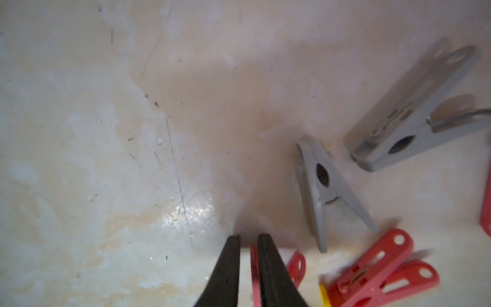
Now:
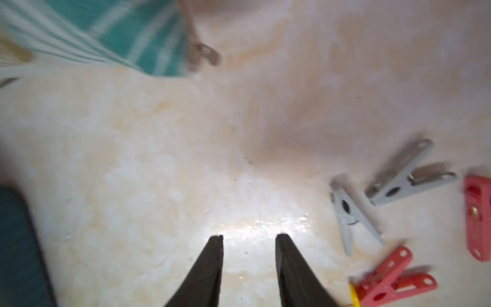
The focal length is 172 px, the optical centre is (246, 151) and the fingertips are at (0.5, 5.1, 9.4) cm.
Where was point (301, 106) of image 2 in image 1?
out of view
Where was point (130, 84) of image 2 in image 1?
out of view
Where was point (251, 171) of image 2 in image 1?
[159, 121]
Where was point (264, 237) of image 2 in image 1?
[193, 233]
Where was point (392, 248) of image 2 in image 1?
[382, 231]
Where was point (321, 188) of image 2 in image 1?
[282, 146]
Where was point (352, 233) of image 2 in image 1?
[328, 216]
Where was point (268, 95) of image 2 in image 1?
out of view
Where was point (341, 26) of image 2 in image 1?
out of view
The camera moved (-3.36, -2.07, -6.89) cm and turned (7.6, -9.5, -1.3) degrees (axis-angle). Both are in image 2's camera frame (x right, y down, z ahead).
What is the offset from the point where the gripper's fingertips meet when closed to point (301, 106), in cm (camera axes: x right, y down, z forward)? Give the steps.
Same point in image 1: out of view, so can't triangulate
Depth by eye ~ 14.8 cm
Right of the camera ~ 4.7 cm
Down from the camera ~ -3.6 cm
Offset = (right, down, depth) - fingertips = (4.7, -3.6, 14.8) - (0.5, 5.1, 9.4) = (4.2, -8.7, 5.4) cm
Between the fingers? no
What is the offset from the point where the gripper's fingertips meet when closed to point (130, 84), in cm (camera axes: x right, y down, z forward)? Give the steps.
Same point in image 1: out of view, so can't triangulate
Depth by eye ~ 18.2 cm
Right of the camera ~ -12.3 cm
Down from the camera ~ -6.6 cm
Offset = (right, down, depth) - fingertips = (-12.3, -6.6, 18.2) - (0.5, 5.1, 9.4) = (-12.8, -11.7, 8.8) cm
Between the fingers? no
